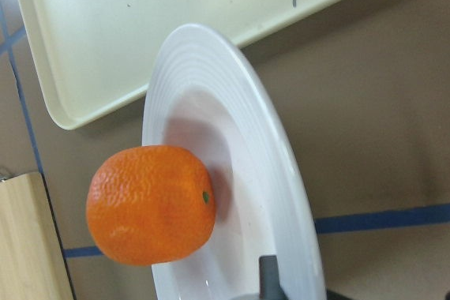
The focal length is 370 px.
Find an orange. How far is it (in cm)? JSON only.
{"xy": [151, 207], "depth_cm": 16.4}
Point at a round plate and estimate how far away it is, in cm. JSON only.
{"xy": [209, 107], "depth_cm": 16.9}
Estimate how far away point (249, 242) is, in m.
0.18
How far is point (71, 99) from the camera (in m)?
0.35
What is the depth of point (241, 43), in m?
0.24
